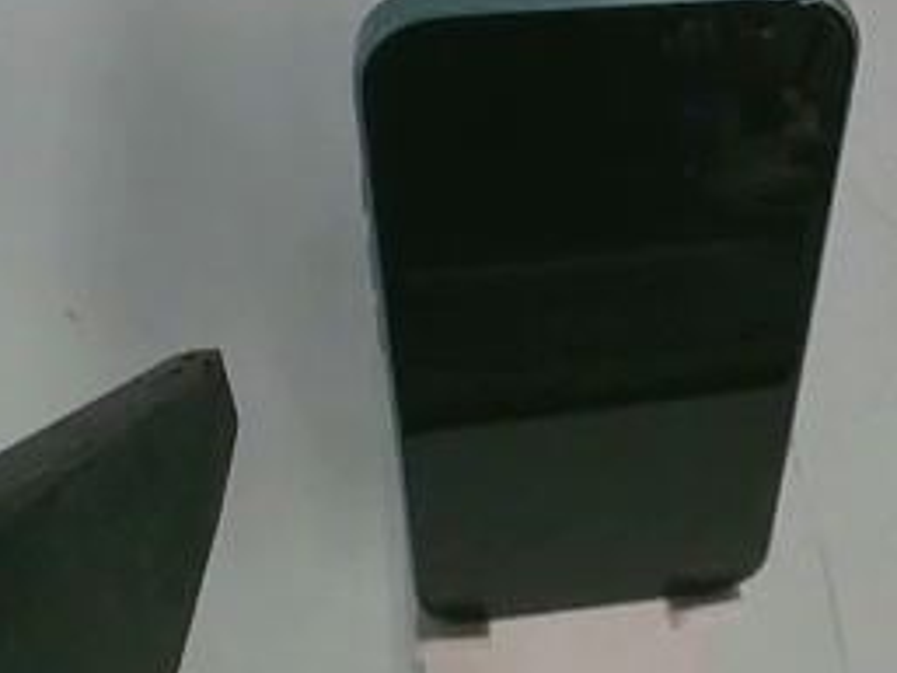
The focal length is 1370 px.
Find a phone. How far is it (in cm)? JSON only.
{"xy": [602, 151], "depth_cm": 20.4}
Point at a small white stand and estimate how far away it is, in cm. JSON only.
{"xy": [640, 650], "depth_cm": 32.8}
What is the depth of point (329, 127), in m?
0.345
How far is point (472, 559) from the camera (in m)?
0.264
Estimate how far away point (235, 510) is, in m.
0.323
